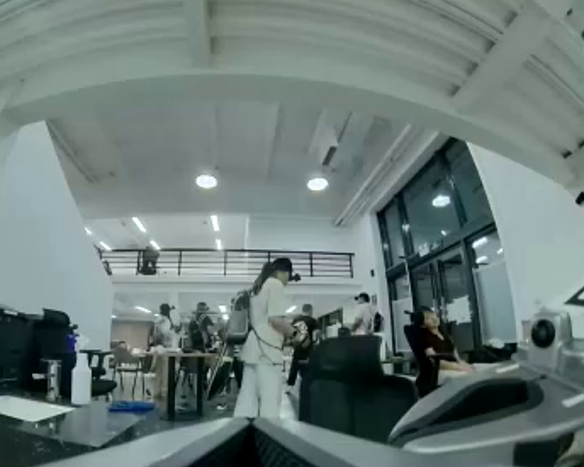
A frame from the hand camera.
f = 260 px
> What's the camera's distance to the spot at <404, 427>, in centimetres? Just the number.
10.8
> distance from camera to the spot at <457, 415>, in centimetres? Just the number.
11.1
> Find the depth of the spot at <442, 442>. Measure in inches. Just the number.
3.6
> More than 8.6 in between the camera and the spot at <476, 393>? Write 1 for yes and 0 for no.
0
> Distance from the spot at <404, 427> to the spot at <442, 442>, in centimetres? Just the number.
2.2
